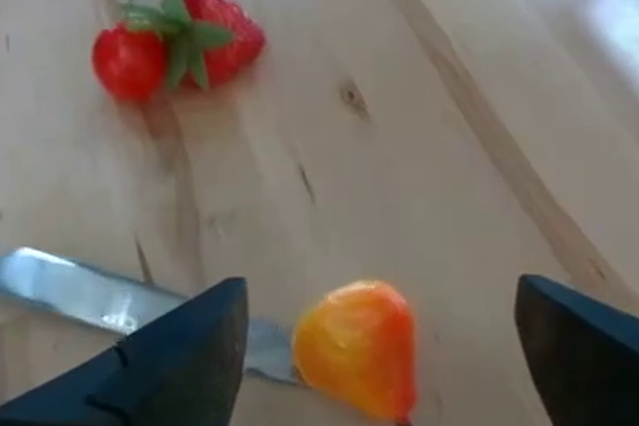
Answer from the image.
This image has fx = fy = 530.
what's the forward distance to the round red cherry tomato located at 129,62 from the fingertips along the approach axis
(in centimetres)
8.0 centimetres
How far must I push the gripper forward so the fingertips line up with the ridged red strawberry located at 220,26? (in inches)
3.3 inches
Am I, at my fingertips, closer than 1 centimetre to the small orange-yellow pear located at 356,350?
no
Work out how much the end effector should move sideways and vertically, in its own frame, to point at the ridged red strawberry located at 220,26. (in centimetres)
left by 5.0 centimetres; up by 5.3 centimetres
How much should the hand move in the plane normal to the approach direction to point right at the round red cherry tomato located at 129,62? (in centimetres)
left by 8.0 centimetres; up by 4.2 centimetres
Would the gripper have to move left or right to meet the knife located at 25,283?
left
